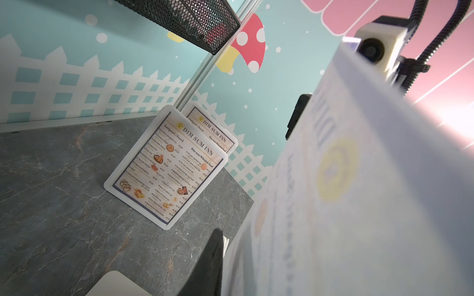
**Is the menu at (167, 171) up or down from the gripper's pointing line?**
down

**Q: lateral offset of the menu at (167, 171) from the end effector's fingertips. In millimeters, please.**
left: 156

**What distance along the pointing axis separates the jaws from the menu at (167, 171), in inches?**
9.2

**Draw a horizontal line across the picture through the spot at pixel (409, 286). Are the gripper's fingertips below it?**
no

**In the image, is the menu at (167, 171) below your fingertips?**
no

